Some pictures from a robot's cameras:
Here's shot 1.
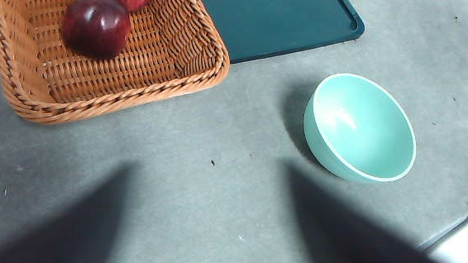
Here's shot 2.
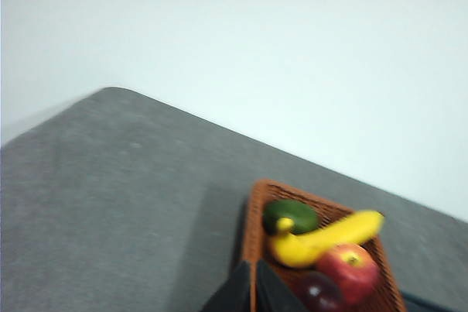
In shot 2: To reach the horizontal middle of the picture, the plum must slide left.
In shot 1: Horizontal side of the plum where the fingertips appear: right
